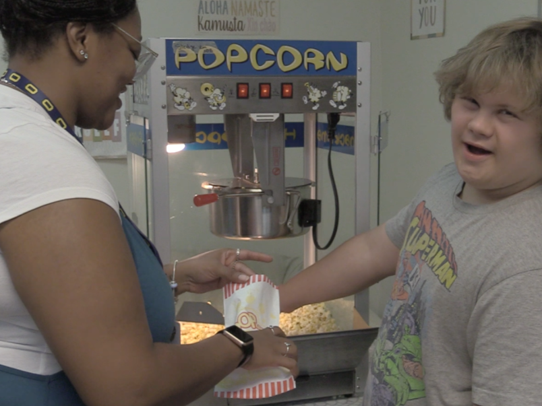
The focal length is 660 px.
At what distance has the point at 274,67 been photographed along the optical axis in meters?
1.36

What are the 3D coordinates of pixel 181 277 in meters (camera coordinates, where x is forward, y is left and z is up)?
(1.34, 0.18, -0.15)

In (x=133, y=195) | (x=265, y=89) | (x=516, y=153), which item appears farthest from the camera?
(x=133, y=195)

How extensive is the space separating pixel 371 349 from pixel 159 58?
0.73 metres

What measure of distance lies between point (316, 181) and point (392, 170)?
47.8 inches

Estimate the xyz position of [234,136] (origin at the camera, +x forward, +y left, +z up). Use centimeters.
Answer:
(144, 8, 14)

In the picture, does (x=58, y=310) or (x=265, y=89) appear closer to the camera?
(x=58, y=310)

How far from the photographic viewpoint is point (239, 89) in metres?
1.33

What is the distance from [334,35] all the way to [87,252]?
2222mm

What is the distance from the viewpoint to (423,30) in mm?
2413

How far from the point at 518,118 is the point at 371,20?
1934 mm

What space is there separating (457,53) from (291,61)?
403 millimetres

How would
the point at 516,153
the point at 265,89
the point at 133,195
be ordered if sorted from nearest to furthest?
1. the point at 516,153
2. the point at 265,89
3. the point at 133,195

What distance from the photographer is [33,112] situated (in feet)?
2.59

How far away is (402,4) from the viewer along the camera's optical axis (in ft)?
8.47

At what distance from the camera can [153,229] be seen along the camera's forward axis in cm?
138

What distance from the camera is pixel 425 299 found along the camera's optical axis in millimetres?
1041

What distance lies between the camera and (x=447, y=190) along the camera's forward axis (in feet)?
3.77

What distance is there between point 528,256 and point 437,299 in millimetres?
160

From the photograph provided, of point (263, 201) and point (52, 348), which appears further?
point (263, 201)

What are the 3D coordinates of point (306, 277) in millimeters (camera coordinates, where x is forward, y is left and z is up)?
(1457, -78, -163)

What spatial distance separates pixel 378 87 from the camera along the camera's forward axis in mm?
2844

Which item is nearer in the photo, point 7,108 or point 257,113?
point 7,108
